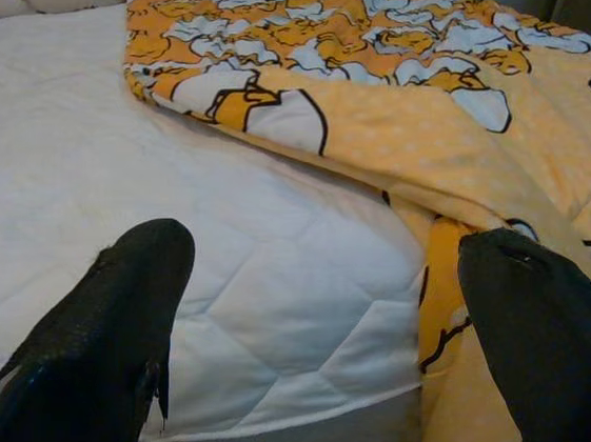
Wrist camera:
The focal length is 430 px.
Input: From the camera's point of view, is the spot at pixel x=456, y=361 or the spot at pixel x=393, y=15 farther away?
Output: the spot at pixel x=393, y=15
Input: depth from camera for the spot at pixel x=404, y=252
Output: approximately 42.8 cm
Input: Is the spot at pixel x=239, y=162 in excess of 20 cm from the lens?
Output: yes
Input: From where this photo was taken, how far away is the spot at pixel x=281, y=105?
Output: approximately 50.8 cm
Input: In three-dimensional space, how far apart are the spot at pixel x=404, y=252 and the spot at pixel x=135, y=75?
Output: approximately 54.0 cm
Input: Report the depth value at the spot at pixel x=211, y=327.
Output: approximately 39.1 cm
